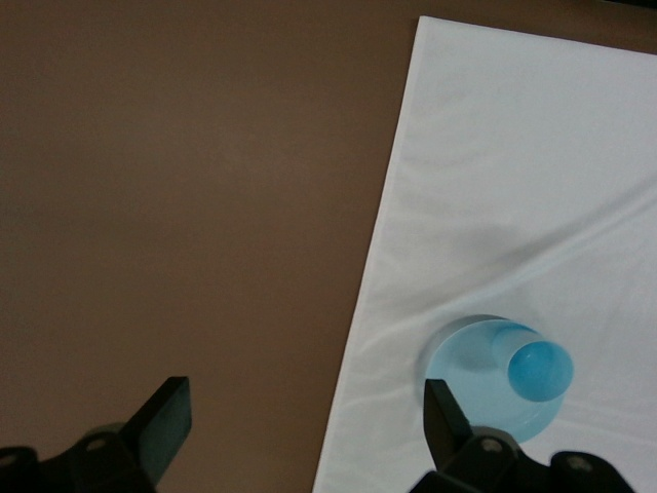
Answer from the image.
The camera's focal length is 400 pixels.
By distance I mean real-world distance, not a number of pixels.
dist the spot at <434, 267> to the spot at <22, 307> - 60 cm
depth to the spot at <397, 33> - 49 cm
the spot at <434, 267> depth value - 53 cm
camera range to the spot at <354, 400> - 56 cm
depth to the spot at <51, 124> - 54 cm
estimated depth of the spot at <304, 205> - 53 cm
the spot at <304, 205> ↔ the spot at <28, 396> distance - 51 cm
